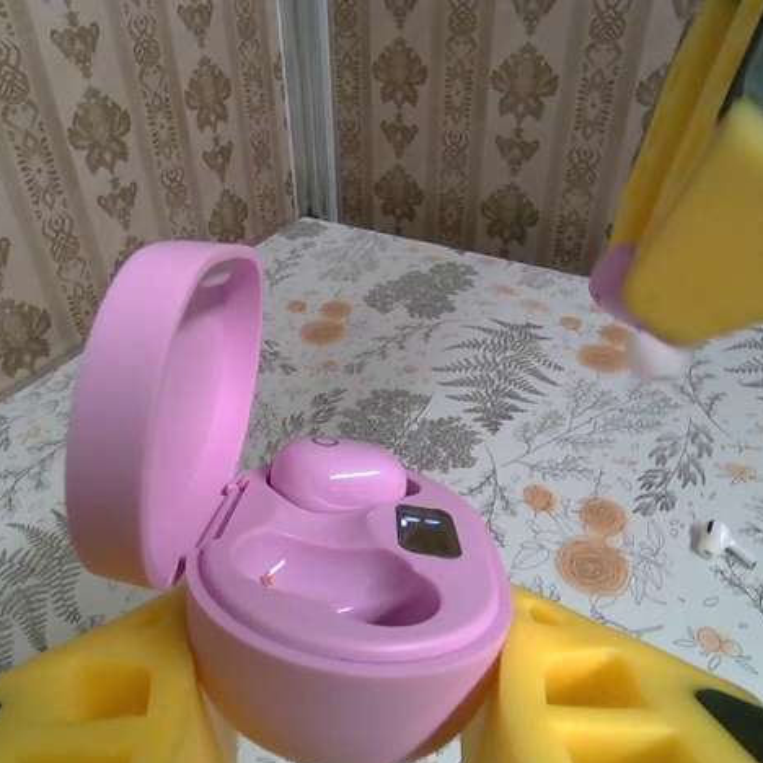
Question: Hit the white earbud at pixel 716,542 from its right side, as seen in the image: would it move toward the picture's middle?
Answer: Yes

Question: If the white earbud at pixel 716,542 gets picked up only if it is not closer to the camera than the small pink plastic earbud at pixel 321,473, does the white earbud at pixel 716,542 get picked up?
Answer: Yes

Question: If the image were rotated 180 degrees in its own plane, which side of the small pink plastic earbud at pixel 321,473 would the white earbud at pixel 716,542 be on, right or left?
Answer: Left

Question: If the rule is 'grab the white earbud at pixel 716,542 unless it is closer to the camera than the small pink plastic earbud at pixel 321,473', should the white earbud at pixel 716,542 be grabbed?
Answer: Yes

